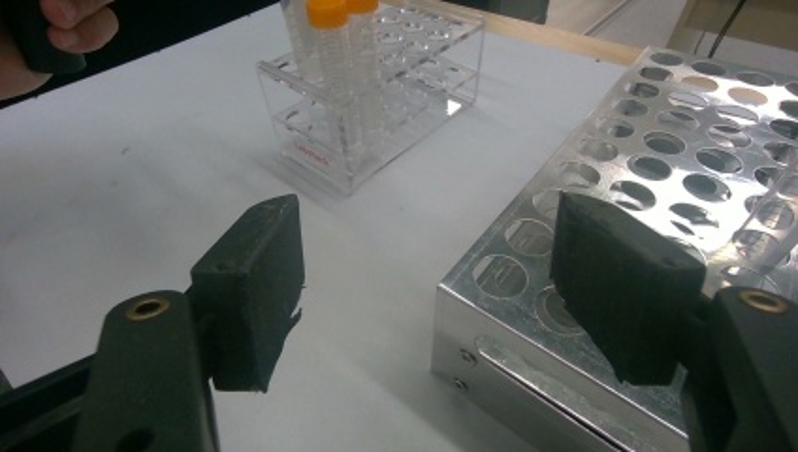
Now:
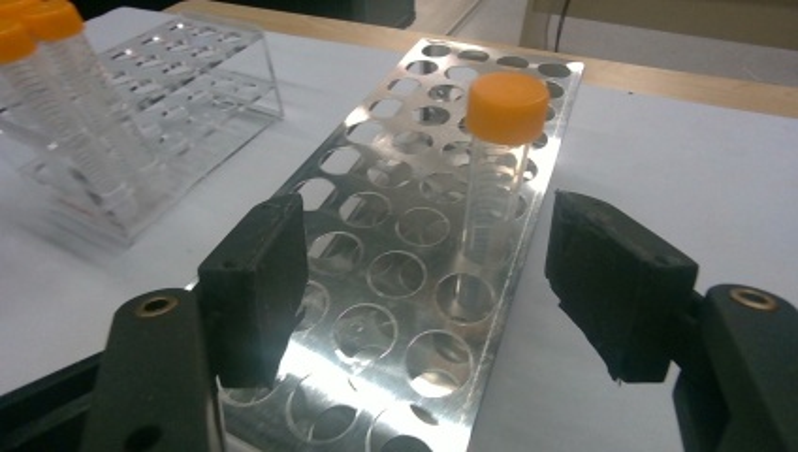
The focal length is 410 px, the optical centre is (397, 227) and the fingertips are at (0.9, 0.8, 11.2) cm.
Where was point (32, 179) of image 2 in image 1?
[283, 125]
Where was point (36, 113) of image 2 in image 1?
[324, 71]
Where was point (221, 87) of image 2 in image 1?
[431, 70]
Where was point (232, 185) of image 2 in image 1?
[433, 158]
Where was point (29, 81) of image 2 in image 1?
[330, 45]
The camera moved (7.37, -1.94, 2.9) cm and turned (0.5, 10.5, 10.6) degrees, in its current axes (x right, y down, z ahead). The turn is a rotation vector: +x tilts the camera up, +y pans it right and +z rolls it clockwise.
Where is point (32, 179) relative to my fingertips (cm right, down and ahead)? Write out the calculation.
Same point in image 1: (283, 125)
Lens distortion: small
Without the rotation = (283, 125) rotated by (-0.5, -10.5, -10.6) degrees = (179, 153)
Parallax in x = 179 - 32 = 147 px
Pixels from centre = 179 - 397 = -218 px
Depth = (focal length · move right - pixels from centre · move ahead) / parallax = (410 · 7.37 - (-218) · 2.9) / 147 = (3021.7 - (-632.2)) / 147 = 3653.9 / 147 = 24.9 cm
Right of the camera ≈ -22.4 cm
Down from the camera ≈ -2.9 cm
Offset = (right, down, depth) - fingertips = (-22.4, -2.9, 24.9) - (0.9, 0.8, 11.2) = (-23.3, -3.7, 13.7) cm
Would closing now pinch that exact spot? no
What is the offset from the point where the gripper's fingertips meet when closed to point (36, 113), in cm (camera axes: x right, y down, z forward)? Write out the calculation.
Same point in image 1: (324, 71)
Lens distortion: small
Without the rotation = (324, 71) rotated by (-0.5, -10.5, -10.6) degrees = (214, 90)
Parallax in x = 214 - 36 = 178 px
Pixels from centre = 214 - 397 = -183 px
Depth = (focal length · move right - pixels from centre · move ahead) / parallax = (410 · 7.37 - (-183) · 2.9) / 178 = (3021.7 - (-530.7)) / 178 = 3552.4 / 178 = 20.0 cm
Right of the camera ≈ -17.8 cm
Down from the camera ≈ -5.6 cm
Offset = (right, down, depth) - fingertips = (-17.8, -5.6, 20.0) - (0.9, 0.8, 11.2) = (-18.7, -6.4, 8.8) cm
Would closing now pinch that exact spot? no
